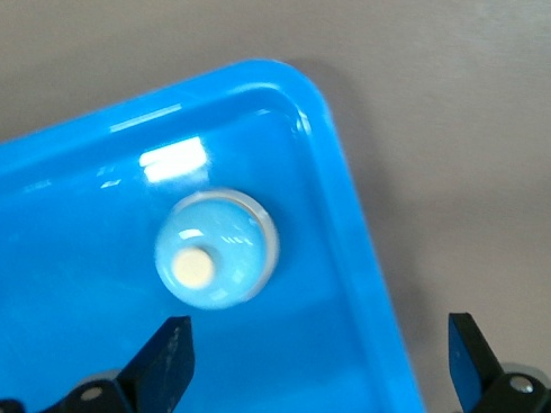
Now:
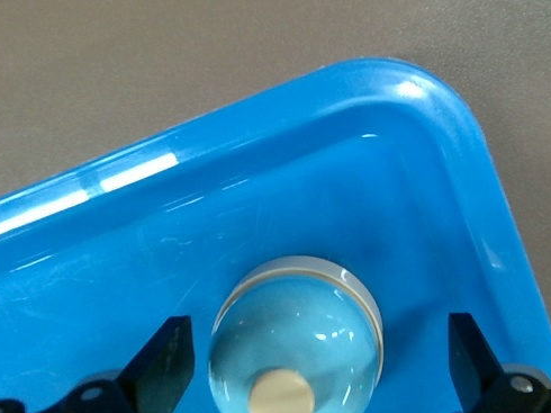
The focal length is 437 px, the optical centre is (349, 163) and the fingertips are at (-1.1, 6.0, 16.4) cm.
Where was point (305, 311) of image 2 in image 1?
[220, 220]
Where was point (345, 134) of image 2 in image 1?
[249, 108]
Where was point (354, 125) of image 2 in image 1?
[259, 102]
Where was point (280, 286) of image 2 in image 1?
[210, 204]
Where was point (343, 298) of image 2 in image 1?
[245, 215]
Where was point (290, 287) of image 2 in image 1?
[215, 205]
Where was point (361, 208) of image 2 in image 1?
[267, 160]
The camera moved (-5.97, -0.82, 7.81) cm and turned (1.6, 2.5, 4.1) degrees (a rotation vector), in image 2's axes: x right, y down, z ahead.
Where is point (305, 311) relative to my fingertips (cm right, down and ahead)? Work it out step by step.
In image 1: (220, 220)
Lens distortion: small
With the camera's turn undone = (220, 220) rotated by (-1.6, -2.5, -4.1) degrees = (203, 243)
Disparity in x = 203 - 305 = -102 px
Pixels from centre = 203 - 349 = -146 px
Depth = (focal length * move right - pixels from centre * move ahead) / disparity = (437 * (-5.97) - (-146) * 7.81) / (-102) = (-2608.89 - (-1140.26)) / (-102) = -1468.63 / (-102) = 14.4 cm
Right of the camera = (x - centre x) * depth / focal length = (305 - 349) * 14.4 / 437 = -1.4 cm
Down from the camera = (y - centre y) * depth / focal length = (311 - 163) * 14.4 / 437 = 4.9 cm
From the fingertips = (right, down, depth) - fingertips = (-1.4, 4.9, 14.4) - (-1.1, 6.0, 16.4) = (-0.3, -1.1, -2.0) cm
Is that point where the fingertips would close? maybe
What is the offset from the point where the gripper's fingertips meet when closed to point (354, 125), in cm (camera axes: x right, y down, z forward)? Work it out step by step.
In image 1: (259, 102)
Lens distortion: small
With the camera's turn undone = (259, 102) rotated by (-1.6, -2.5, -4.1) degrees = (236, 121)
Disparity in x = 236 - 354 = -118 px
Pixels from centre = 236 - 349 = -113 px
Depth = (focal length * move right - pixels from centre * move ahead) / disparity = (437 * (-5.97) - (-113) * 7.81) / (-118) = (-2608.89 - (-882.53)) / (-118) = -1726.36 / (-118) = 14.6 cm
Right of the camera = (x - centre x) * depth / focal length = (354 - 349) * 14.6 / 437 = 0.2 cm
Down from the camera = (y - centre y) * depth / focal length = (125 - 163) * 14.6 / 437 = -1.3 cm
From the fingertips = (right, down, depth) - fingertips = (0.2, -1.3, 14.6) - (-1.1, 6.0, 16.4) = (1.3, -7.3, -1.8) cm
Is that point where the fingertips would close? no
